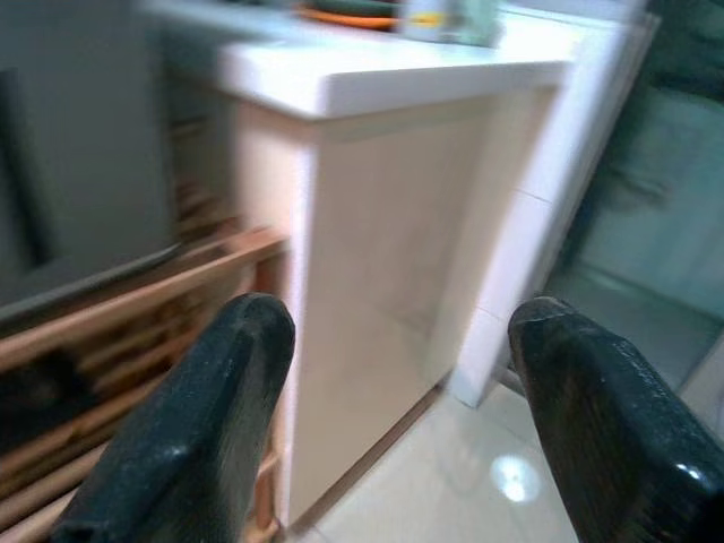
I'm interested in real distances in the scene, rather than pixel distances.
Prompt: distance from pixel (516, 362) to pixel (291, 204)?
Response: 13.2 inches.

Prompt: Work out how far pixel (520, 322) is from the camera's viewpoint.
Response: 3.9 inches.

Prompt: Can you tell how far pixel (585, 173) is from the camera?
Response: 34.8 inches.

